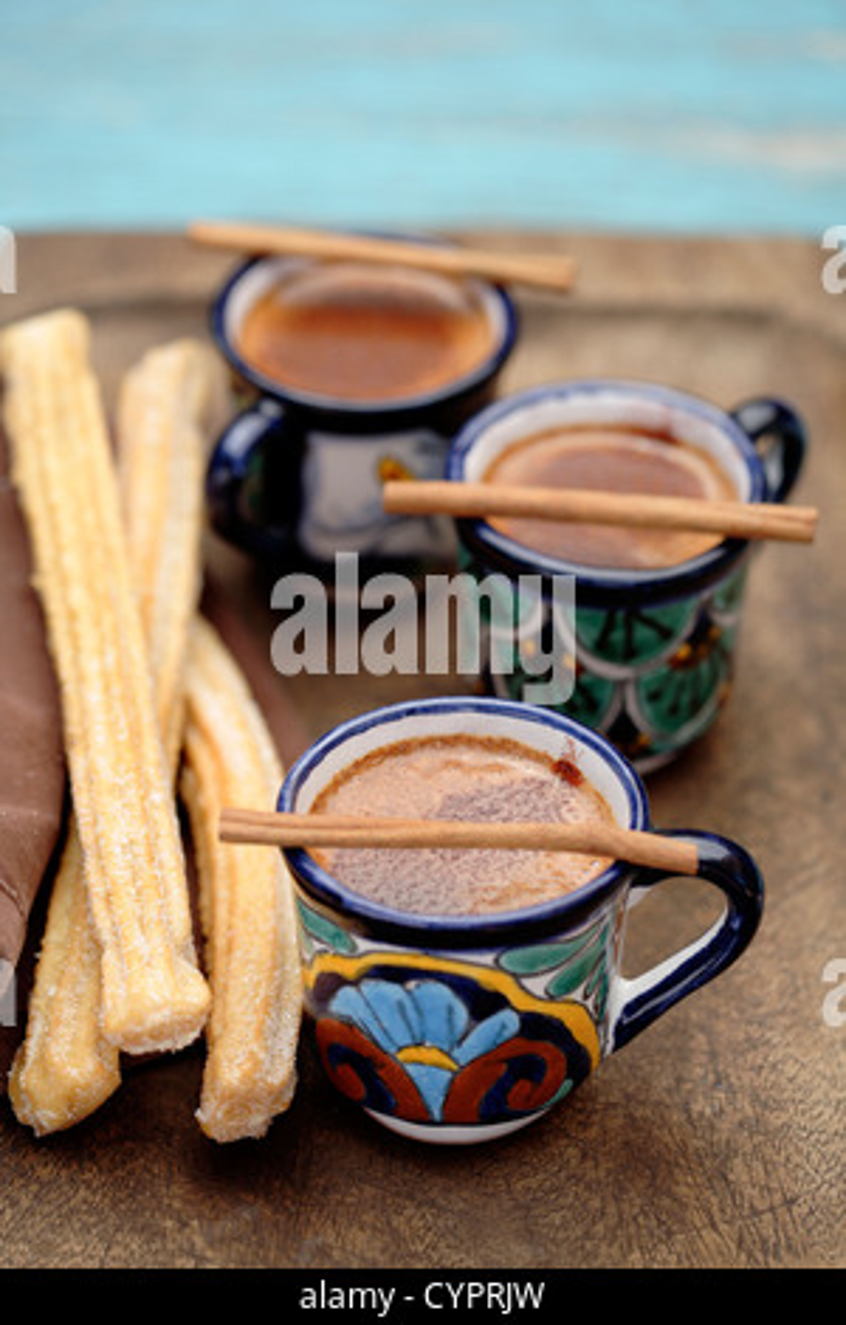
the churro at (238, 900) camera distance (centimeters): 58.3
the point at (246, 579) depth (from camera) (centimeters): 71.9
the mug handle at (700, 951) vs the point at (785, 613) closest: mug handle at (700, 951)
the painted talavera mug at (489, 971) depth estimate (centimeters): 51.5
